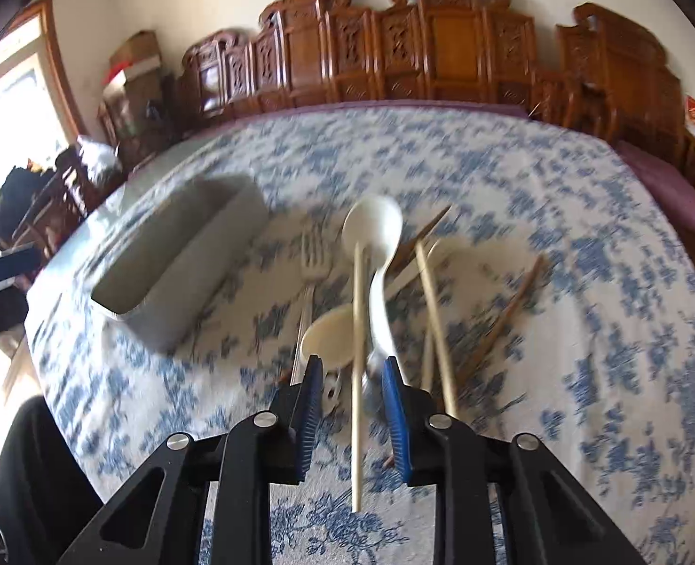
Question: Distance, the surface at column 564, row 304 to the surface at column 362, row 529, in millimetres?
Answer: 207

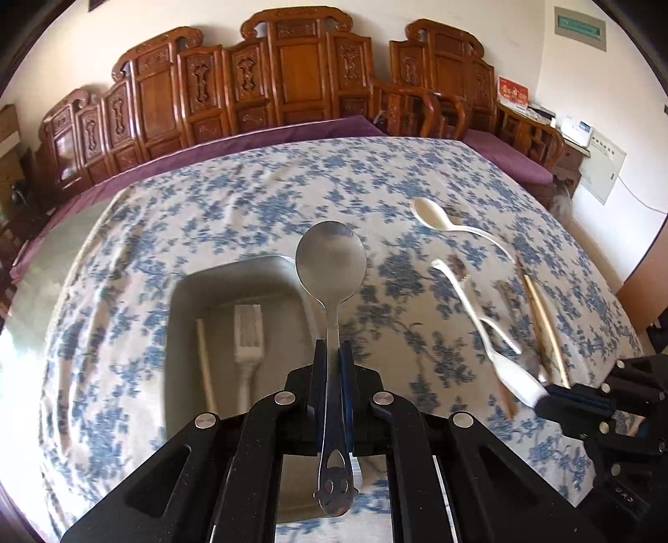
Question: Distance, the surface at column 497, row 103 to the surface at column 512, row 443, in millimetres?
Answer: 1716

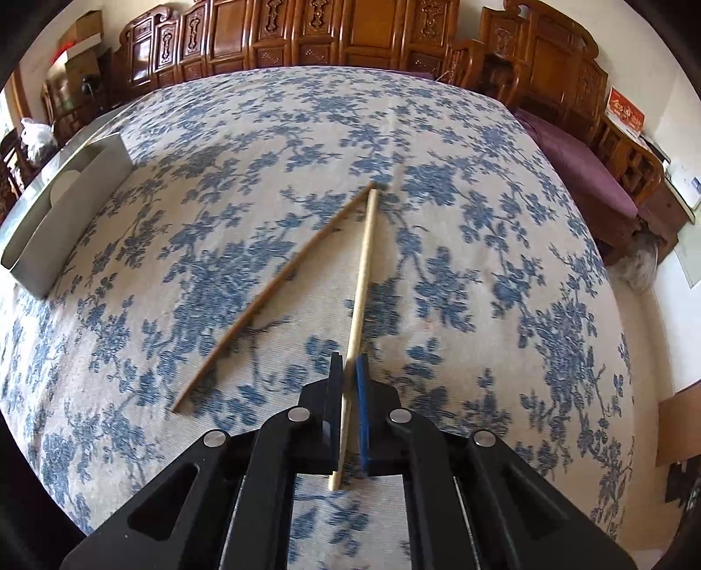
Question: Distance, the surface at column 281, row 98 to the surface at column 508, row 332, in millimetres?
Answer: 416

